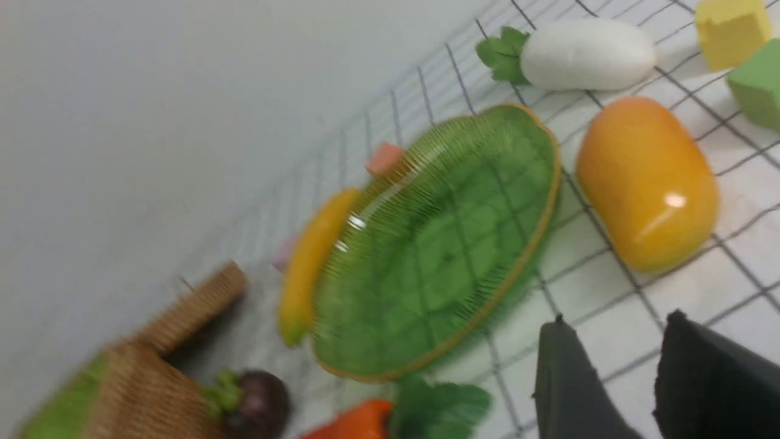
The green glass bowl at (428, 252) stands four centimetres high.
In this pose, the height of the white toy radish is five centimetres.
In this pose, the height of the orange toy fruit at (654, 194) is five centimetres.
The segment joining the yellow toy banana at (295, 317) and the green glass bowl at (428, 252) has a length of fifteen centimetres.
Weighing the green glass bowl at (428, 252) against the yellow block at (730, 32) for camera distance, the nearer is the yellow block.
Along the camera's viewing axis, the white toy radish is forty-one centimetres out.
